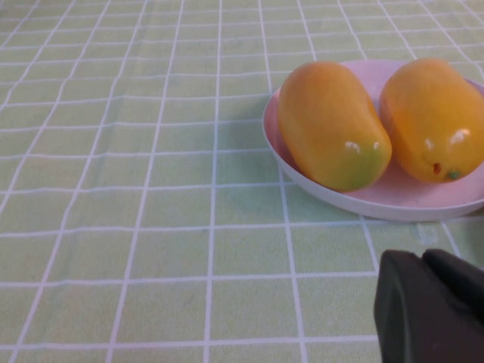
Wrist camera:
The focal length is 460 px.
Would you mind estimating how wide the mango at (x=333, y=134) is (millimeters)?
The mango at (x=333, y=134) measures 59 mm across.
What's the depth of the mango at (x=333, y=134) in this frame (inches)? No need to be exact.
The range from the camera to the mango at (x=333, y=134) is 11 in.
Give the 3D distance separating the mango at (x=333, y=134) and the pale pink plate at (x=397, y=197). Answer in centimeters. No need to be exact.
The distance of the mango at (x=333, y=134) from the pale pink plate at (x=397, y=197) is about 7 cm.
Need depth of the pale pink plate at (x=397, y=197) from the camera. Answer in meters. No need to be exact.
Looking through the camera, the pale pink plate at (x=397, y=197) is about 0.30 m away.
